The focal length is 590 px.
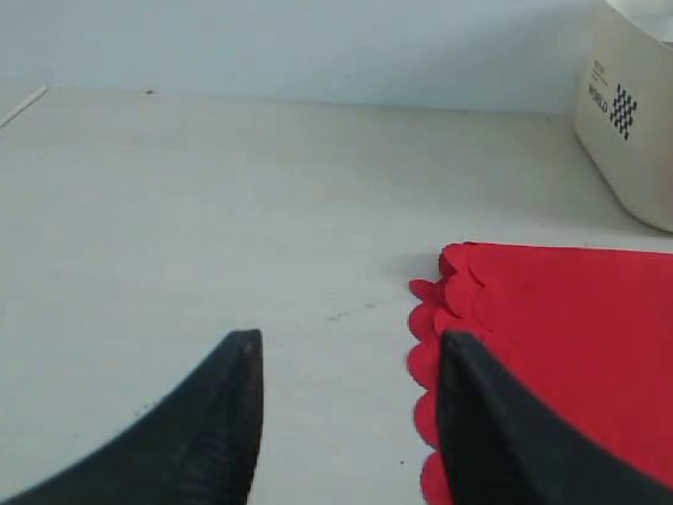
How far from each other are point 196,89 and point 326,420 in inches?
18.65

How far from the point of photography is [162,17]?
0.630 m

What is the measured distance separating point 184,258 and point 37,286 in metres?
0.097

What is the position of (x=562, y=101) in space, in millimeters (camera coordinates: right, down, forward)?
(256, -171, 659)

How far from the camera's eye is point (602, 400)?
0.340 m

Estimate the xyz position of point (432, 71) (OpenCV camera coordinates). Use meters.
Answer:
(0.107, -0.202, 0.647)

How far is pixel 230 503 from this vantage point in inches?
3.78

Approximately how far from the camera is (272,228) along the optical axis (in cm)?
47.4

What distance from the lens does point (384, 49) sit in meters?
0.635

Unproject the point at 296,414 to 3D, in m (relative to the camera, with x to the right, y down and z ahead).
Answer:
(-0.022, 0.089, 0.333)

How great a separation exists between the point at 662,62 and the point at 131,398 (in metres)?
0.428

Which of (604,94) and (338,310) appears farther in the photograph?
(604,94)

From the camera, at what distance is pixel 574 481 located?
69mm

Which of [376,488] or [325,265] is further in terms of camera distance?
[325,265]

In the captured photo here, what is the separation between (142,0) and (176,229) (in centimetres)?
30.2

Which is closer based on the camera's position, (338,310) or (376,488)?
(376,488)

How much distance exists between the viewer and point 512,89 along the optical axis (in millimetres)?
654

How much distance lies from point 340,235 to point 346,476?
0.206 meters

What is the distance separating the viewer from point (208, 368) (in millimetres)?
98

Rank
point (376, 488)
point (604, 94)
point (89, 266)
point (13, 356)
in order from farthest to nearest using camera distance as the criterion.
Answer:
point (604, 94)
point (89, 266)
point (13, 356)
point (376, 488)

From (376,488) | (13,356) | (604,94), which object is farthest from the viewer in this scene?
(604,94)

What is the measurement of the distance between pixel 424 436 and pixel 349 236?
18.5cm

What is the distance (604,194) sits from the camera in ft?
1.737
